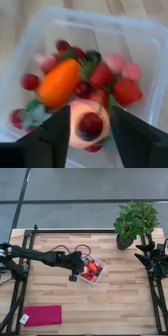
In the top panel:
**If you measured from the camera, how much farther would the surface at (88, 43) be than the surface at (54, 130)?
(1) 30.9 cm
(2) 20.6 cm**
2

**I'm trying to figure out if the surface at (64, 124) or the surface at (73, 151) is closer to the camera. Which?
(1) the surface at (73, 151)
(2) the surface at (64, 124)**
2

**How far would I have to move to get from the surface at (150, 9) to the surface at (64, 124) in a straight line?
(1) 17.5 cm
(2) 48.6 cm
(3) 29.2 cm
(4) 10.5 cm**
3

